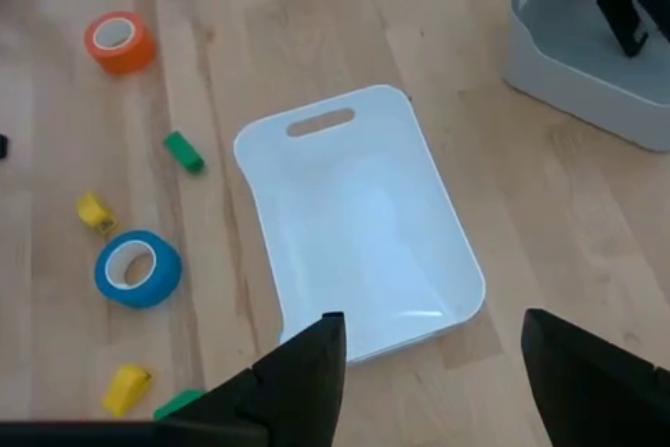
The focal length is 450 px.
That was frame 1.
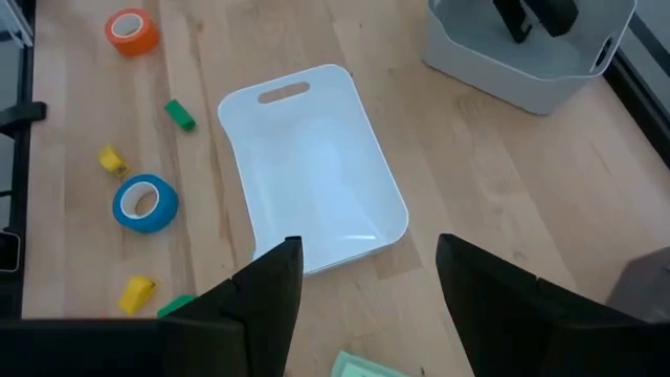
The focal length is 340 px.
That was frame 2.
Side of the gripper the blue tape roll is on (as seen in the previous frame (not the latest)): left
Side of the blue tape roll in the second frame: left.
